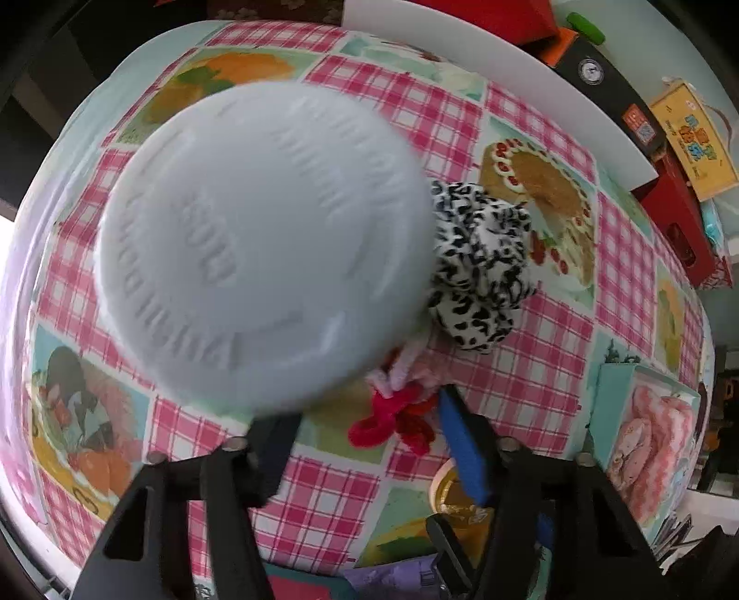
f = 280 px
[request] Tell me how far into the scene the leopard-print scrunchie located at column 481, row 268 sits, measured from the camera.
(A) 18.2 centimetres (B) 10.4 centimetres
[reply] (B) 10.4 centimetres
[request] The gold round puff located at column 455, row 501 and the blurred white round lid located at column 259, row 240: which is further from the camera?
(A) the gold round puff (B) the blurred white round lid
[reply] (A) the gold round puff
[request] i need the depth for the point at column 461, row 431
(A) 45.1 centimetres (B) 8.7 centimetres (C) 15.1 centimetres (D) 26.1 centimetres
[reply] (B) 8.7 centimetres
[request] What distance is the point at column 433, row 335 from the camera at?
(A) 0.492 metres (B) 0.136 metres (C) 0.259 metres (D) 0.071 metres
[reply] (B) 0.136 metres
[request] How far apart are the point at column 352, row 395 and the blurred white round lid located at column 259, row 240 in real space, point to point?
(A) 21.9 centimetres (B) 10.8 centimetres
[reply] (B) 10.8 centimetres
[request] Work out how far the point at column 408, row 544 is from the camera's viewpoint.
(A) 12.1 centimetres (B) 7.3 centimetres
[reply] (A) 12.1 centimetres
